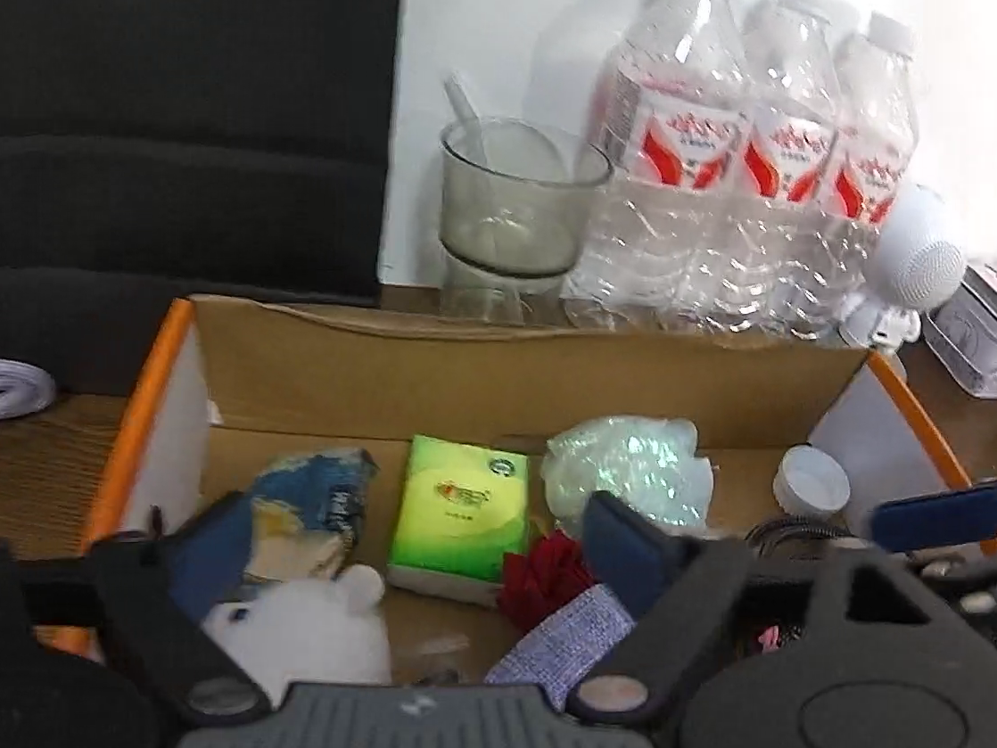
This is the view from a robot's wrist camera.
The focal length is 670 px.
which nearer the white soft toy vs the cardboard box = the white soft toy
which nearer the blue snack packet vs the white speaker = the blue snack packet
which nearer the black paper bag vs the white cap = the black paper bag
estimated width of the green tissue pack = 49 mm
